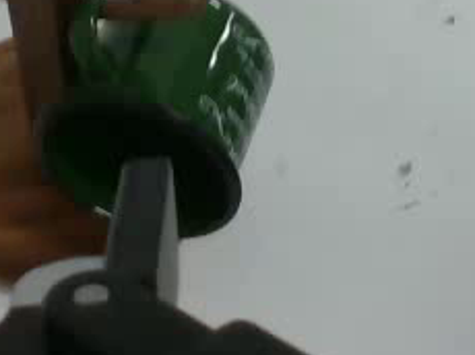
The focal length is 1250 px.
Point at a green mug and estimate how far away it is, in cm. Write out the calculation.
Location: (178, 87)
Edges: (76, 78), (252, 131)
Size in the image = sqrt((252 - 76)^2 + (131 - 78)^2) = 184 px
Actual size ≈ 7.6 cm
Depth = focal length * actual size / size in the image = 1250 * 7.6 / 184 = 51.6 cm
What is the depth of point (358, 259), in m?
0.613
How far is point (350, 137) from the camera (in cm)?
65.2
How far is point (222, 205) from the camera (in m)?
0.513
